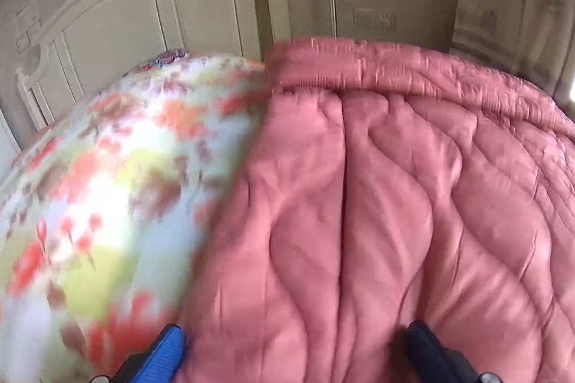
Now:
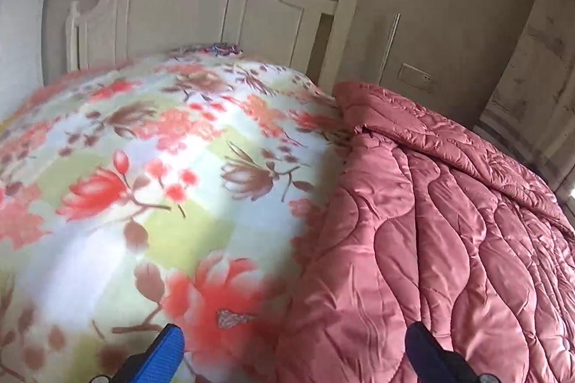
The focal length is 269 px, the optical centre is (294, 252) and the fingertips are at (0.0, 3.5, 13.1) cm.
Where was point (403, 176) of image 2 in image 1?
[329, 126]
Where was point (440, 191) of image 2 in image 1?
[386, 128]
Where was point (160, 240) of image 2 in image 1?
[75, 294]
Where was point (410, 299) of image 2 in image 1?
[318, 303]
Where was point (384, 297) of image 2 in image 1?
[269, 312]
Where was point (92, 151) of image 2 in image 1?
[24, 227]
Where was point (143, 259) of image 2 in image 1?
[65, 317]
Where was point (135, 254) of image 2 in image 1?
[58, 314]
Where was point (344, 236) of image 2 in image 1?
[218, 240]
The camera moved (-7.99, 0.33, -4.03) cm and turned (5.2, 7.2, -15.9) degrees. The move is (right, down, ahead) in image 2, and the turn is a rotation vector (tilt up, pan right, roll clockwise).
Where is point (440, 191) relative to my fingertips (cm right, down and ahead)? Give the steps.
Same point in image 1: (386, 128)
Lens distortion: too large to triangulate
Estimated depth ≈ 23.8 cm
Right of the camera ≈ 14.7 cm
Down from the camera ≈ -6.2 cm
From the fingertips = (right, down, depth) − fingertips = (14.7, -6.2, 23.8) − (0.0, 3.5, 13.1) = (14.7, -9.7, 10.7) cm
If I closed now, would that point be between the fingertips? no
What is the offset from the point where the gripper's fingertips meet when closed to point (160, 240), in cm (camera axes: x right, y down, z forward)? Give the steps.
Same point in image 1: (75, 294)
Lens distortion: too large to triangulate
Estimated depth ≈ 15.1 cm
Right of the camera ≈ -8.3 cm
Down from the camera ≈ -0.8 cm
From the fingertips = (right, down, depth) − fingertips = (-8.3, -0.8, 15.1) − (0.0, 3.5, 13.1) = (-8.3, -4.3, 2.0) cm
If I closed now, would that point be between the fingertips? no
